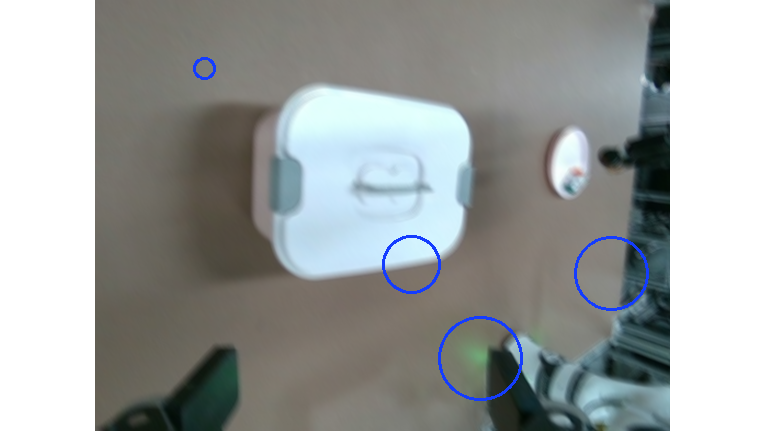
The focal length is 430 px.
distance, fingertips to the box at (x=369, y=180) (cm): 41.1
